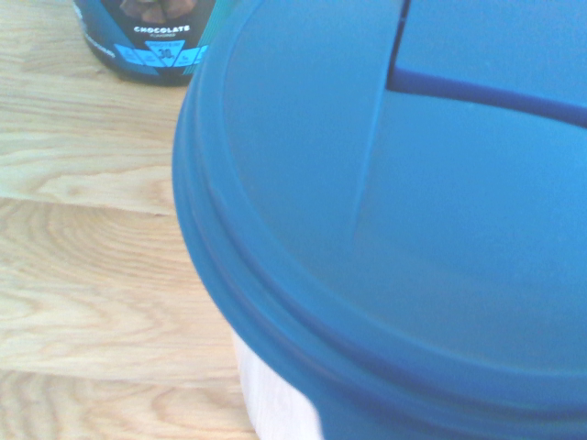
camera-to-point at (109, 110) distance (meters): 0.370
the point at (112, 336) camera depth (meters): 0.295
nearer the camera, the point at (36, 13) or the point at (52, 395): point at (52, 395)
camera range to the point at (110, 391) (meters): 0.281
measured depth of the point at (28, 374) (meters): 0.282
